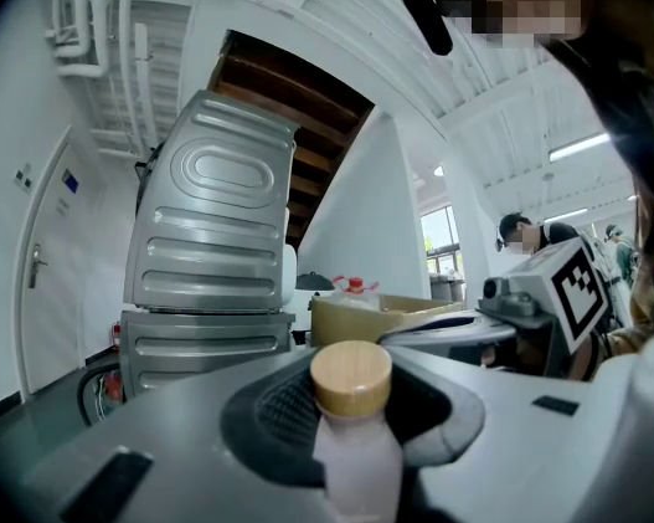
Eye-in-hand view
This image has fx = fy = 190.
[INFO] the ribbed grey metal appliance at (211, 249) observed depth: 52.0cm
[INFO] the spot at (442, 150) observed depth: 156.3cm
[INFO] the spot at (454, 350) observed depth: 10.2cm
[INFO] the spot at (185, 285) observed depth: 46.6cm
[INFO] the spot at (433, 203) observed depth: 344.5cm
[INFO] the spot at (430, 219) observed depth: 422.6cm
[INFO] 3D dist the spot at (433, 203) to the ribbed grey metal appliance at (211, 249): 408.0cm
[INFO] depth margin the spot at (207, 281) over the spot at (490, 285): 36.7cm
